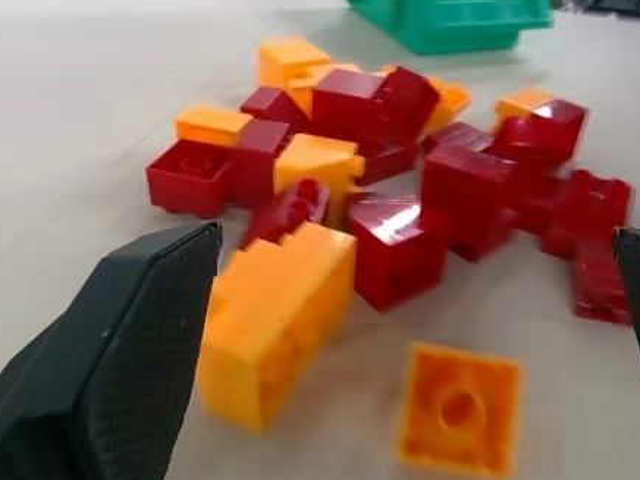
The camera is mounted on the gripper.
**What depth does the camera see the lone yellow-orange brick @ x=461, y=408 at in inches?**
About 5.9 inches

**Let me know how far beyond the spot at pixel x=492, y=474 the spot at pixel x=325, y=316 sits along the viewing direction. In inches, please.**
About 1.5 inches

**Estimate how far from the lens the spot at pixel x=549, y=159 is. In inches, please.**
About 10.3 inches

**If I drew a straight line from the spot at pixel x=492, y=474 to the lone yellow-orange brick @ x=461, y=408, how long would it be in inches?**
About 0.7 inches

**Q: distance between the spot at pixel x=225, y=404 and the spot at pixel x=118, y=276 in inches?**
About 3.7 inches

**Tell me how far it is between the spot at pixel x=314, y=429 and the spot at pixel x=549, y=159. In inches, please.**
About 6.8 inches

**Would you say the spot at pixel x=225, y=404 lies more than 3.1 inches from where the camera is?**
Yes

